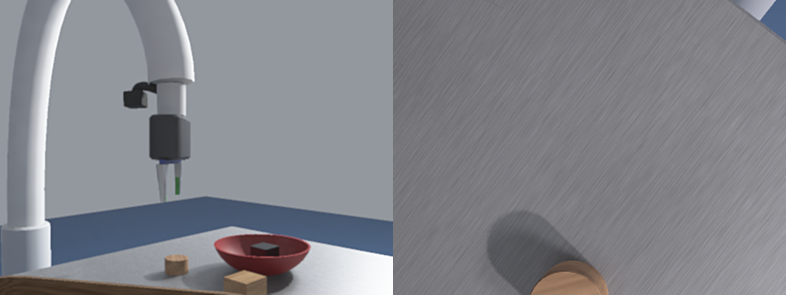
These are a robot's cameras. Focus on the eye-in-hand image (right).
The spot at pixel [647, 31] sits 23.1 cm from the camera.
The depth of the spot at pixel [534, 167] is 23.8 cm.
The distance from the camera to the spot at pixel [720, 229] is 22.6 cm.
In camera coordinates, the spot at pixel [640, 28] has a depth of 23.2 cm.
